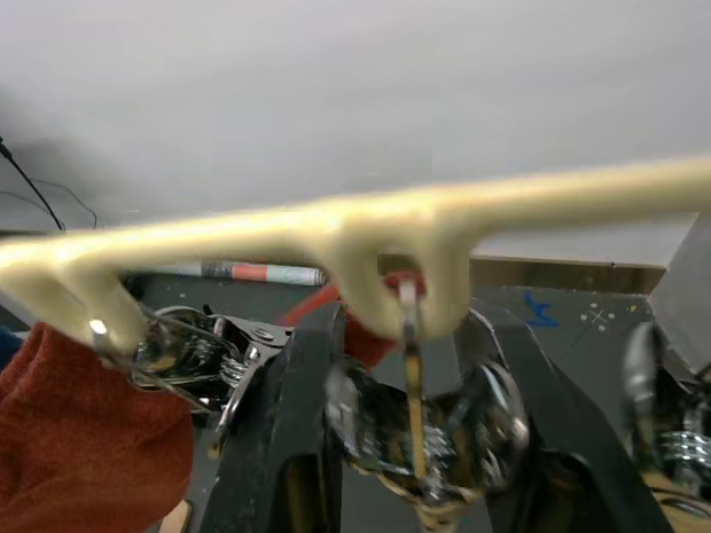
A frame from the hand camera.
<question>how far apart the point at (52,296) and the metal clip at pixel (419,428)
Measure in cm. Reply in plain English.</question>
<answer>Going straight from the point at (52,296) to the metal clip at pixel (419,428) covers 6.1 centimetres.</answer>
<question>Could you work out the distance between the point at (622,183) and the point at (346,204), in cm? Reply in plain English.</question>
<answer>As the crow flies, the point at (622,183) to the point at (346,204) is 4.2 centimetres.</answer>
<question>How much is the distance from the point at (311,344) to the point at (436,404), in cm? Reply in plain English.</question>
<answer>The vector from the point at (311,344) to the point at (436,404) has a length of 2.3 centimetres.</answer>
